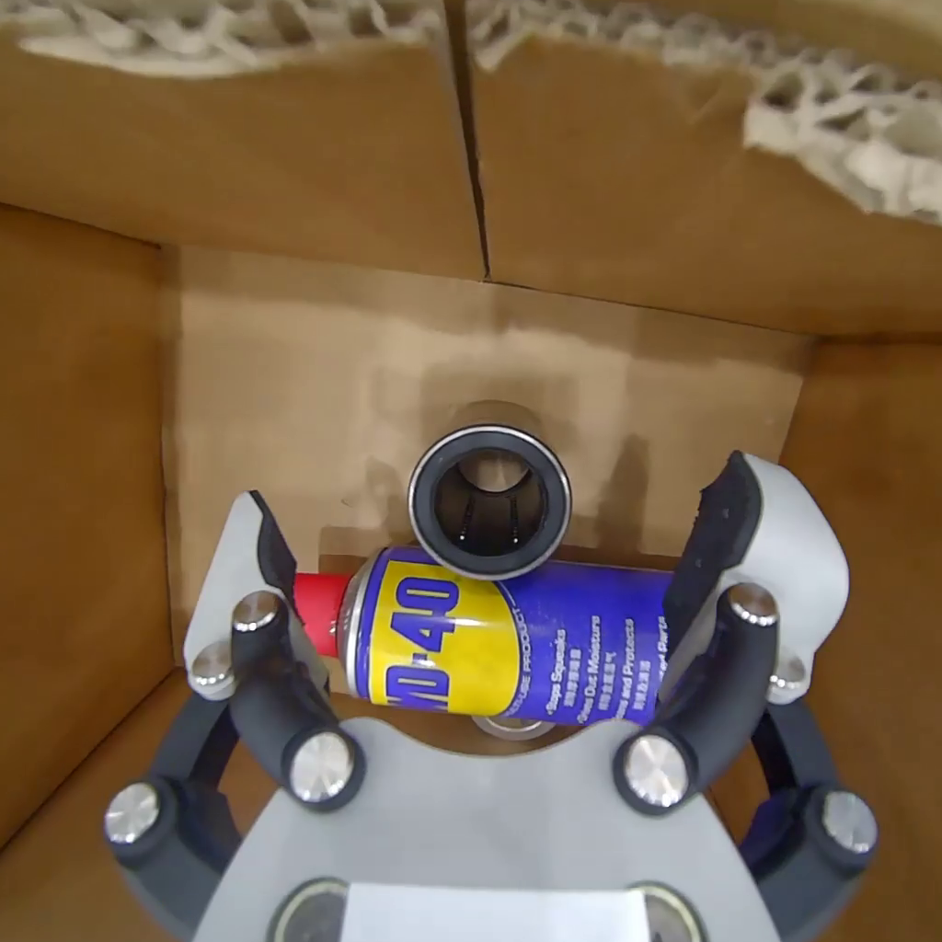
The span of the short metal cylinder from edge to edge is 51 mm.
